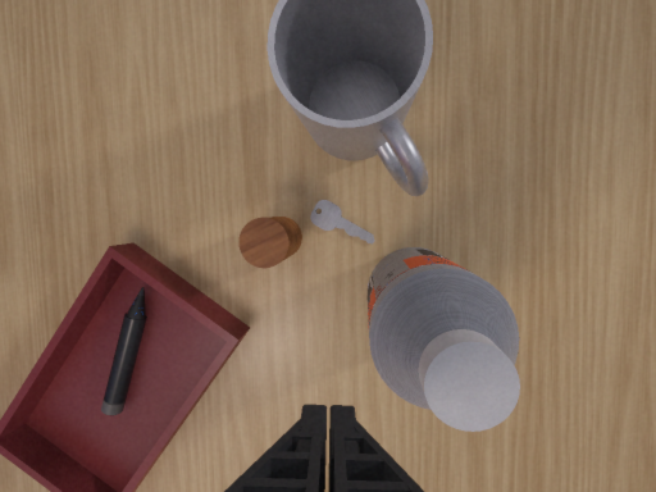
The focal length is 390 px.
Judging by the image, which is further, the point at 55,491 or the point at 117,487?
the point at 117,487

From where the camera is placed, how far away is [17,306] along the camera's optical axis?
0.30m

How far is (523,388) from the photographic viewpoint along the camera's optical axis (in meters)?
0.27

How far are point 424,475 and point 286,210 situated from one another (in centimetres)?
21.6

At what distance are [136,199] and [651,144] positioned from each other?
13.77 inches

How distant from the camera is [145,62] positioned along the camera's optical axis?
0.898ft

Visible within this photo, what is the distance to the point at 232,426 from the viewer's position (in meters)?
0.29

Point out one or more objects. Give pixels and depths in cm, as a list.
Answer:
- mug (355, 76): 25.8 cm
- key (337, 221): 26.8 cm
- cylinder (269, 241): 22.6 cm
- tray (78, 367): 29.6 cm
- marker (124, 356): 27.6 cm
- bottle (442, 326): 14.3 cm

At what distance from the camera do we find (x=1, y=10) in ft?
0.92

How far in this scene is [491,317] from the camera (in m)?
0.15

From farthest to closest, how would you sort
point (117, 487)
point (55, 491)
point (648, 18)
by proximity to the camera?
point (117, 487) → point (55, 491) → point (648, 18)

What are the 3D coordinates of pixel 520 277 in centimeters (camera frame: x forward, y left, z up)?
(26.3, -13.1, -2.1)

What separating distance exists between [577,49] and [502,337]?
0.21 metres

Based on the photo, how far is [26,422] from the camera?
0.996 feet

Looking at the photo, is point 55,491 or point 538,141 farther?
point 55,491

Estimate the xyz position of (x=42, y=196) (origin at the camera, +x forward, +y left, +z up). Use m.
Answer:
(0.289, 0.212, 0.037)

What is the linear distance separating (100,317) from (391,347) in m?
0.24

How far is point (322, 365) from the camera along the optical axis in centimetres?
28.1
